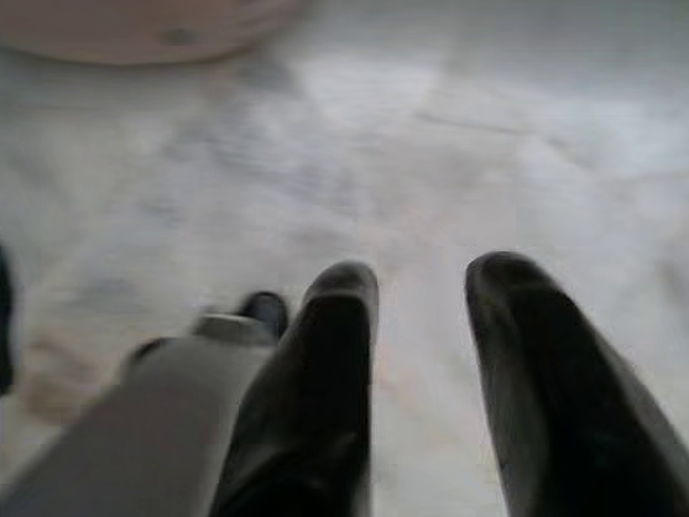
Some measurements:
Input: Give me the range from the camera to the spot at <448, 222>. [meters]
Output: 0.644
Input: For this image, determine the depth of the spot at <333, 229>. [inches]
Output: 24.8
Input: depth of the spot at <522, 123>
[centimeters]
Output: 65.1
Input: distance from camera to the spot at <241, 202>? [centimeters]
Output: 62.1
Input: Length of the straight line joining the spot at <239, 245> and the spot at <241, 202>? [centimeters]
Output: 5.4
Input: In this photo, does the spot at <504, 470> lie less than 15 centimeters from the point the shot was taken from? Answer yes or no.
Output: yes
